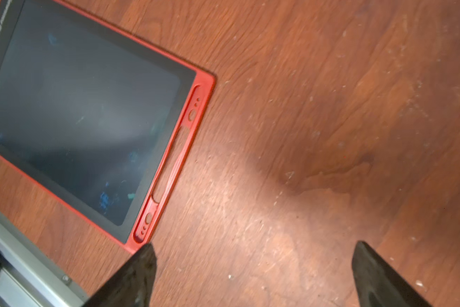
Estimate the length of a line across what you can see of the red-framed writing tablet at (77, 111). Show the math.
True size: about 13.9 cm
Edges: (41, 187), (119, 28)
Size in pixels = sqrt((119 - 41)^2 + (187 - 28)^2) = 177 px
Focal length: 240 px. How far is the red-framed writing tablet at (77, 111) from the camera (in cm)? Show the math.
Depth = focal length * true size / size in pixels = 240 * 13.9 / 177 = 18.8 cm
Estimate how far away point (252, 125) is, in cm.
16.8
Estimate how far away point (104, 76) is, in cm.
18.9
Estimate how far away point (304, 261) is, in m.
0.159
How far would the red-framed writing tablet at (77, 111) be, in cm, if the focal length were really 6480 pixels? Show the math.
Depth = focal length * true size / size in pixels = 6480 * 13.9 / 177 = 508.9 cm
